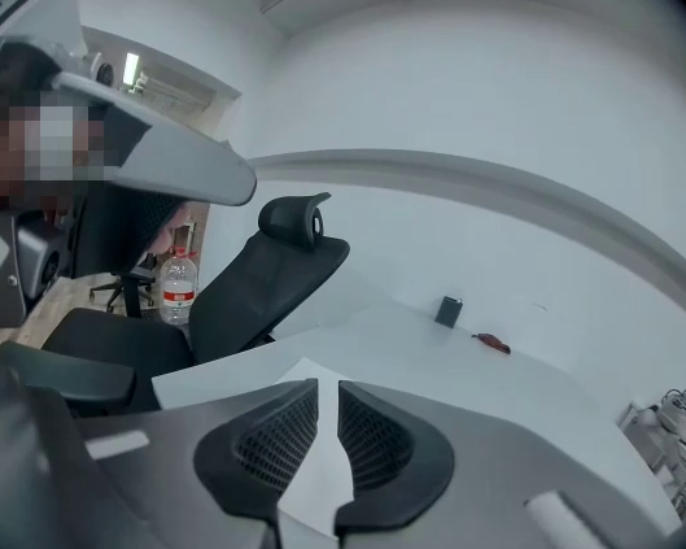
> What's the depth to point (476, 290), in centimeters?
181 centimeters from the camera.
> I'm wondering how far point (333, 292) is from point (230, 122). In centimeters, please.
397 centimeters or so.
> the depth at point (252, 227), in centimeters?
357 centimeters from the camera.
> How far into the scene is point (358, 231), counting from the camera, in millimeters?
Point (358, 231) sits about 2478 millimeters away.
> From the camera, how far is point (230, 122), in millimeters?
Depth: 3137 millimeters.
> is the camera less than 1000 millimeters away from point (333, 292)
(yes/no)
no
